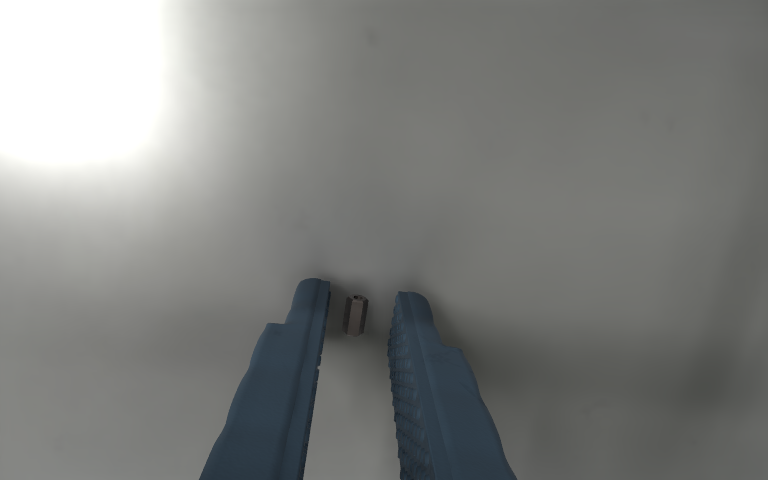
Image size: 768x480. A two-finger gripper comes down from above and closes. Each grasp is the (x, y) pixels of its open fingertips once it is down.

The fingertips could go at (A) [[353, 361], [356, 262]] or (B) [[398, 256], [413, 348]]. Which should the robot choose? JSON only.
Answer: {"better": "A", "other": "misses"}

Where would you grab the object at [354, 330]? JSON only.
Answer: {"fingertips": [[312, 311], [395, 314]]}

